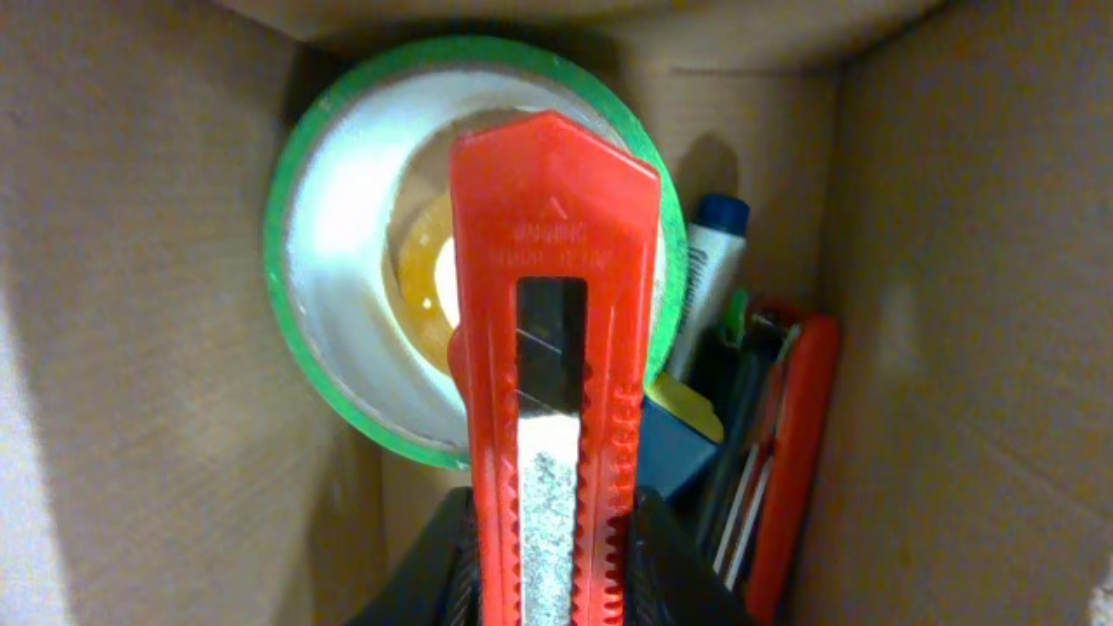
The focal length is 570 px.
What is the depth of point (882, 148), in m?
0.12
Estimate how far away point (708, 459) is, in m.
0.13
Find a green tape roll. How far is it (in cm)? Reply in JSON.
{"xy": [419, 58], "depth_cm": 11.4}
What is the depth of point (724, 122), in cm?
14.9
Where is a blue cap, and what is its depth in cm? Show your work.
Pixel: (724, 211)
Endpoints: (699, 206), (746, 219)
Span in pixels = √((746 - 699)² + (219 - 206)²) = 49 px
Physical span ≈ 1.2 cm
Depth = focal length × physical span / span in pixels = 570 × 1.2 / 49 = 14.0 cm
